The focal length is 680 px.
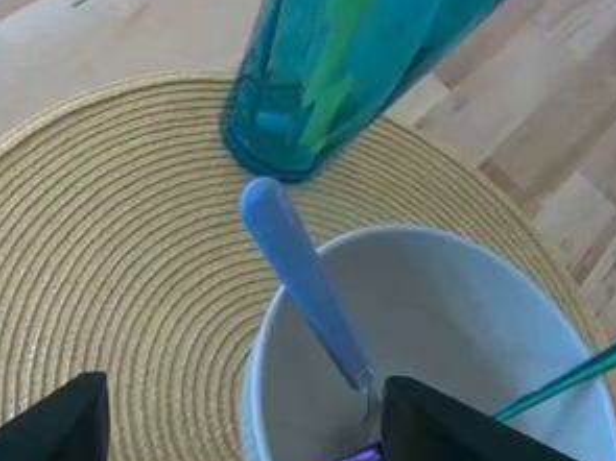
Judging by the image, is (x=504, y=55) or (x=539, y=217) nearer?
(x=539, y=217)

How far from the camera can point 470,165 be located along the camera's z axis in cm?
46.6

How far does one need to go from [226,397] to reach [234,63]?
213 mm

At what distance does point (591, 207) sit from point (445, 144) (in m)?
0.117

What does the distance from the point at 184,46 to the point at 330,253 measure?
19.7cm

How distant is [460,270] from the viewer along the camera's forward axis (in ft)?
1.058

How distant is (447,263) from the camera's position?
0.321 metres

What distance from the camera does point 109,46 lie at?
1.286 feet

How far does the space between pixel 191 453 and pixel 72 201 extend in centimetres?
14.0

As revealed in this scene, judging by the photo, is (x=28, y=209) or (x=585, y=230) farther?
(x=585, y=230)

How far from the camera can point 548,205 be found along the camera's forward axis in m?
0.484

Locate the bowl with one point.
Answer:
(441, 372)

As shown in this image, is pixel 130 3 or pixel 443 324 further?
pixel 130 3

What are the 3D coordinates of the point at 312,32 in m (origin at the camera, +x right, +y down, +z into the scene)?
(0.000, -0.083, 0.299)

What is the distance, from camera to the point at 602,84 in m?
0.579

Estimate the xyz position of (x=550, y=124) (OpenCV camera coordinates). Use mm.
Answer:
(170, -74, 527)

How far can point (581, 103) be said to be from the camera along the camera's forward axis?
1.822 ft

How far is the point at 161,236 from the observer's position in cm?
34.5

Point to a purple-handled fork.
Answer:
(301, 288)
